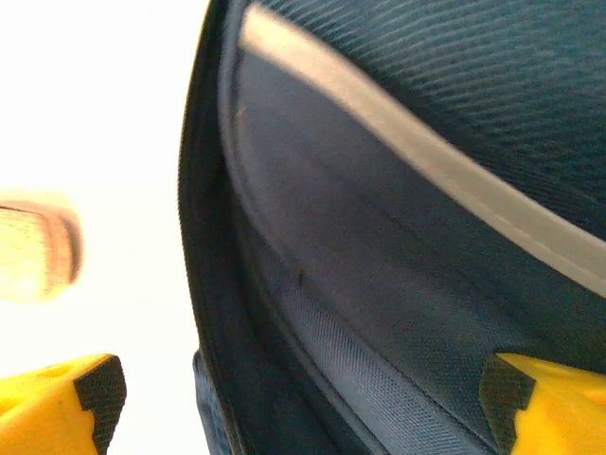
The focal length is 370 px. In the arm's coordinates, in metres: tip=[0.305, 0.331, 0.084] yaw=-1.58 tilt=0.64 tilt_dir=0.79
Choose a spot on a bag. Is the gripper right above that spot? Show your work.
Bag: pixel (379, 284)
Going straight down, the gripper lands at: (341, 344)
Gap right in the picture ~ 0.013 m
Gap up in the picture ~ 0.020 m
Picture right, in the arm's axes = (cos(yaw), sin(yaw)) = (cos(-1.58), sin(-1.58)) = (-0.009, -1.000)
Picture up, in the arm's axes = (-sin(yaw), cos(yaw)) = (1.000, -0.009)
Move = gap right * picture right + gap up * picture up = 0.013 * (-0.009, -1.000) + 0.020 * (1.000, -0.009) = (0.020, -0.013) m
Target = tip + move = (0.305, 0.331) + (0.020, -0.013) = (0.325, 0.318) m
Distance to move = sqrt(0.020**2 + (-0.013)**2) = 0.024 m
Lined up (within 0.02 m)? 0.024 >= 0.02, so no
